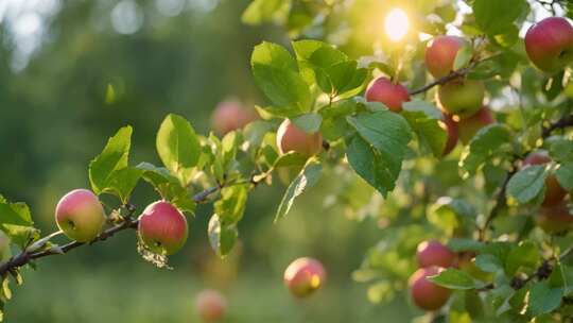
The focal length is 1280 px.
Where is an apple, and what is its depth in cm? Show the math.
Location: (550, 181)
Edge pixels: (534, 152), (558, 203)
Size in pixels = √((558 - 534)² + (203 - 152)²) = 56 px
Real size ≈ 6.6 cm
Distance = focal length · real size / size in pixels = 1280 · 6.6 / 56 = 150.9 cm
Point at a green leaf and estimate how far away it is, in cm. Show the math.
Location: (379, 148)
Edge pixels: (379, 111), (380, 192)
Size in pixels = √((380 - 379)² + (192 - 111)²) = 81 px
Real size ≈ 8.1 cm
Distance = focal length · real size / size in pixels = 1280 · 8.1 / 81 = 128.0 cm
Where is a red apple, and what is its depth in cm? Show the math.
Location: (550, 44)
Edge pixels: (545, 71), (555, 17)
Size in pixels = √((555 - 545)² + (71 - 17)²) = 55 px
Real size ≈ 6.0 cm
Distance = focal length · real size / size in pixels = 1280 · 6.0 / 55 = 139.6 cm
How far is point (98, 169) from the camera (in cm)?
131.0
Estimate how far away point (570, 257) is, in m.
1.568
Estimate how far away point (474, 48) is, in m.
1.443
